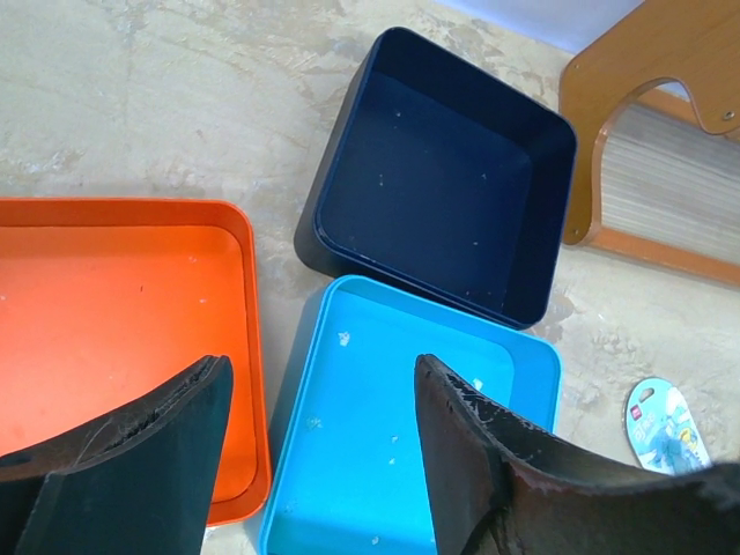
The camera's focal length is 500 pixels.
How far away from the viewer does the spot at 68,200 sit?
approximately 26.6 cm
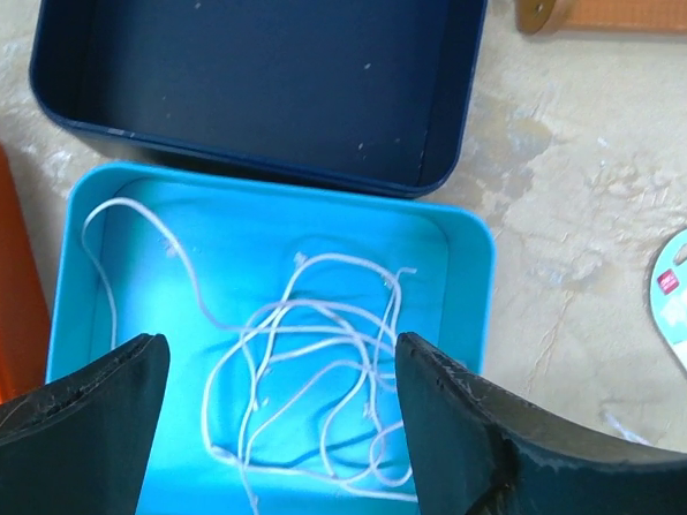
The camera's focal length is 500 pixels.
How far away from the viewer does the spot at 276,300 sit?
approximately 26.2 cm
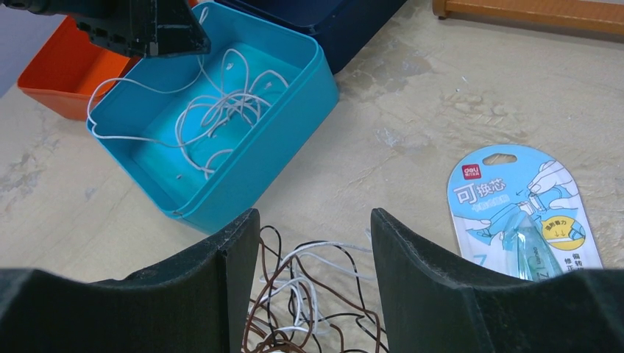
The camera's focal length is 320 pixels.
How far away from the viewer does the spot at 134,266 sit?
approximately 29.3 cm
